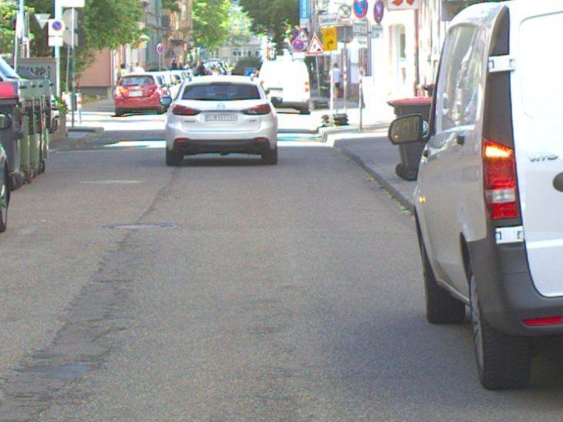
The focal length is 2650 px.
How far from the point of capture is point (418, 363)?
46.3 feet

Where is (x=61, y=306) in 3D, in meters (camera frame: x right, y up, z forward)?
(-1.43, -0.62, 17.35)

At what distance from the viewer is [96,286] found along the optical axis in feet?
61.2

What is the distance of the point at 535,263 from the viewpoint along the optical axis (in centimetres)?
1190

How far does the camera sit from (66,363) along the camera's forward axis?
13824mm

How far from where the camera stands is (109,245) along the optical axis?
22.8 m

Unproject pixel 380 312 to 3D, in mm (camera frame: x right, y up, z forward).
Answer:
(632, -639, 16930)

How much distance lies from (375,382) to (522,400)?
95 cm

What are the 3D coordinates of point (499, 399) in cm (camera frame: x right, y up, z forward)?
(102, -88, 1243)

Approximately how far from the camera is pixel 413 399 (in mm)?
12518

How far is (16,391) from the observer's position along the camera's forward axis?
12.6 meters

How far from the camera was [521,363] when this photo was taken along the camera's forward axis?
12.6 m

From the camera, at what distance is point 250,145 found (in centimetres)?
4215
